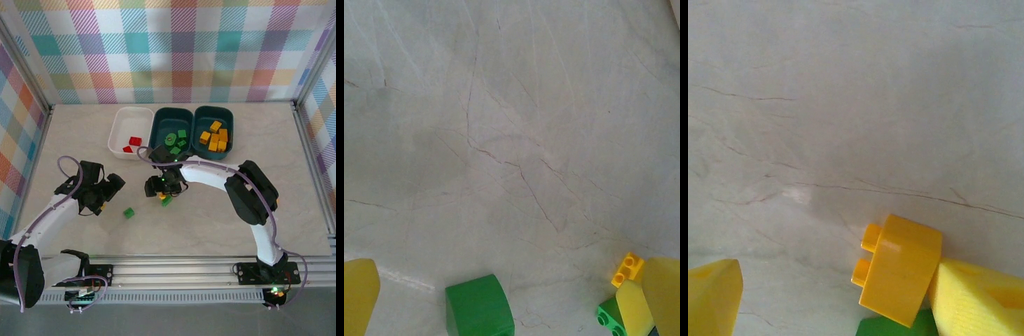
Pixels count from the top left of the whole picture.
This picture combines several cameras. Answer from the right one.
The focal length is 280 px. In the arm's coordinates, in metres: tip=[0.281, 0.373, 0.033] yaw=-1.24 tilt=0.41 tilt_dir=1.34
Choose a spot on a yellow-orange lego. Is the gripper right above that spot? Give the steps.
Yellow-orange lego: at (899, 276)
Spot straight below the gripper: (849, 245)
Gap right in the image ≈ 0.021 m
Gap up in the image ≈ 0.000 m
Image right, in the arm's axes = (cos(yaw), sin(yaw)) = (cos(-1.24), sin(-1.24)) = (0.325, -0.946)
Image up, in the arm's axes = (-sin(yaw), cos(yaw)) = (0.946, 0.325)
Move = gap right × image right + gap up × image up = 0.021 × (0.325, -0.946) + 0.000 × (0.946, 0.325) = (0.007, -0.020) m
Goal = tip + move = (0.281, 0.373) + (0.007, -0.020) = (0.288, 0.353) m
Distance to move = √(0.007² + (-0.020)²) = 0.021 m
Lined up (within 0.02 m)? 0.021 ≥ 0.02, so no
